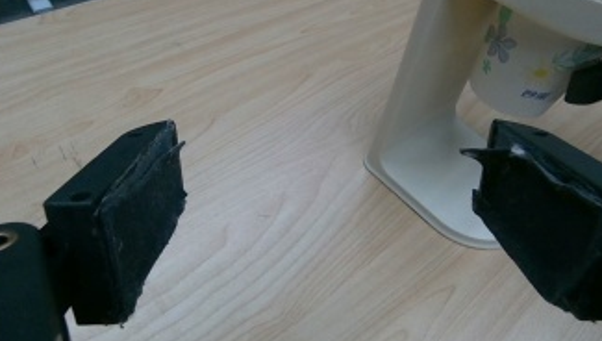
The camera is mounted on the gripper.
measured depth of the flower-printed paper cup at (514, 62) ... 0.22 metres.
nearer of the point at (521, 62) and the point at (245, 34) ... The point at (521, 62).
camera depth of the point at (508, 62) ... 0.22 metres.
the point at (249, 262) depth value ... 0.28 metres.
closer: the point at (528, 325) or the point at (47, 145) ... The point at (528, 325).
